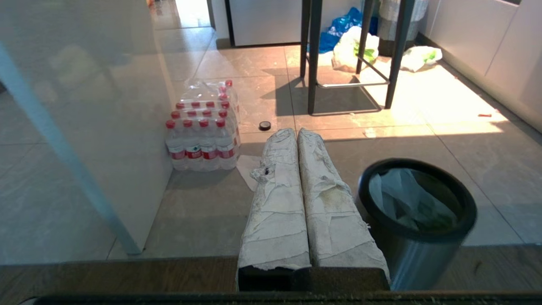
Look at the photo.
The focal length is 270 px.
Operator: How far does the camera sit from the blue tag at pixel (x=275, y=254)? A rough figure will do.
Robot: Not in frame.
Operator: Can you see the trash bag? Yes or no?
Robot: Yes.
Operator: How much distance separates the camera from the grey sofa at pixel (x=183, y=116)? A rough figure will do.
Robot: Not in this picture.
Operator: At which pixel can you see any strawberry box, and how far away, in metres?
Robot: Not in the image.
